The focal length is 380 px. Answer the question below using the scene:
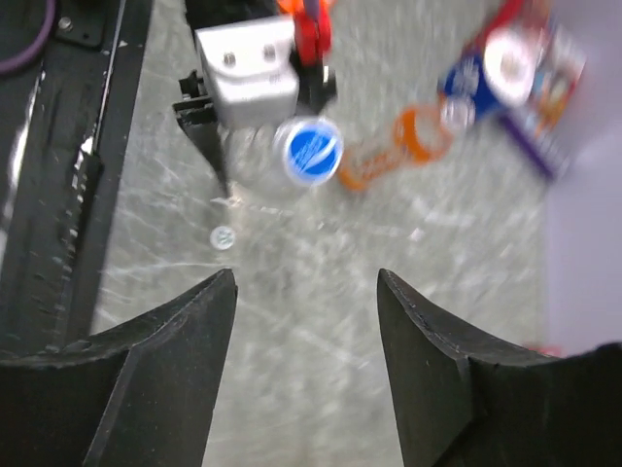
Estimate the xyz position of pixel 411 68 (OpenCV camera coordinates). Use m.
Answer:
(0.154, -0.269, 0.629)

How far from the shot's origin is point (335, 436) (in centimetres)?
50.8

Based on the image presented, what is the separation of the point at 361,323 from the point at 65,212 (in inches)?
15.37

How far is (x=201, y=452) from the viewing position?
10.8cm

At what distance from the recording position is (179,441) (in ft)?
0.299

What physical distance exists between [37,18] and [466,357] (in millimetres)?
547

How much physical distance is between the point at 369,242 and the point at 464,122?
0.776 feet

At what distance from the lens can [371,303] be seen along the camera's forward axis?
55.1 centimetres

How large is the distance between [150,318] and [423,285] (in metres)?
0.540

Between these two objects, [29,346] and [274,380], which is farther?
[274,380]

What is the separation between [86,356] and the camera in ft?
0.219

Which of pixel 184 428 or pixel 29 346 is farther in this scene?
pixel 29 346

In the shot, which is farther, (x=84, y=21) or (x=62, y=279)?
(x=84, y=21)

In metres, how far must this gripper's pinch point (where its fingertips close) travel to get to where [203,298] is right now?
0.048

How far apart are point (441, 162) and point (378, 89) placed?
159 mm

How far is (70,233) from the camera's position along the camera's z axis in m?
0.414

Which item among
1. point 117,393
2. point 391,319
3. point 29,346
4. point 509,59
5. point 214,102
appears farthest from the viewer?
point 509,59

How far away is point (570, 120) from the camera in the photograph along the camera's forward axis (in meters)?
0.715

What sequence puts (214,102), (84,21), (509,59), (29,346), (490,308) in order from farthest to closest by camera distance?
(490,308)
(509,59)
(84,21)
(29,346)
(214,102)

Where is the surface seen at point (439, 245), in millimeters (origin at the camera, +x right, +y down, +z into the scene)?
(194, 23, 611)

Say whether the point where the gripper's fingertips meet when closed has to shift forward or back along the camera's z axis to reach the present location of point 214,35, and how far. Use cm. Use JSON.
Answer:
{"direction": "forward", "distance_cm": 3.5}

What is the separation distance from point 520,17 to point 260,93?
0.675 meters

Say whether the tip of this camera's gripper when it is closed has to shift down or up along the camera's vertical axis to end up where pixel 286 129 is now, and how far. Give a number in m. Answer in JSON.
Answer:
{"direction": "up", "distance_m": 0.067}

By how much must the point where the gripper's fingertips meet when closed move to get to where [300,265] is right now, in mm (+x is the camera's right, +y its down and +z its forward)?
(-18, 27, 365)

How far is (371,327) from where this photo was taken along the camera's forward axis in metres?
0.547

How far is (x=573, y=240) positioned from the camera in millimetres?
674

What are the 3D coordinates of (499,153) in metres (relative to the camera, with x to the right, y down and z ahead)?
(0.327, -0.141, 0.688)
